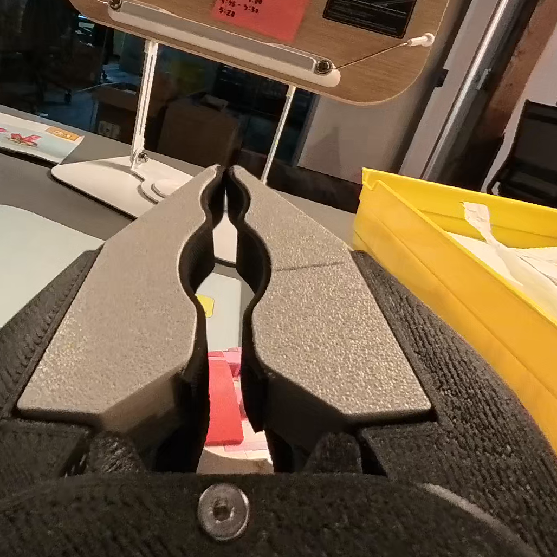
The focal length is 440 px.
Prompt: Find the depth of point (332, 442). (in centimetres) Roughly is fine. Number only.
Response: 7

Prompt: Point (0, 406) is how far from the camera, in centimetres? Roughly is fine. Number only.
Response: 6

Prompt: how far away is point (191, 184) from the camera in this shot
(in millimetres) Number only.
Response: 115

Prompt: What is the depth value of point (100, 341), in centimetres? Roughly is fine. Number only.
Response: 8

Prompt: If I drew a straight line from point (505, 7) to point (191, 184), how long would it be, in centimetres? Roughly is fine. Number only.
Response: 471

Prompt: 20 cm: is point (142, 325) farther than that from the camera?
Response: no

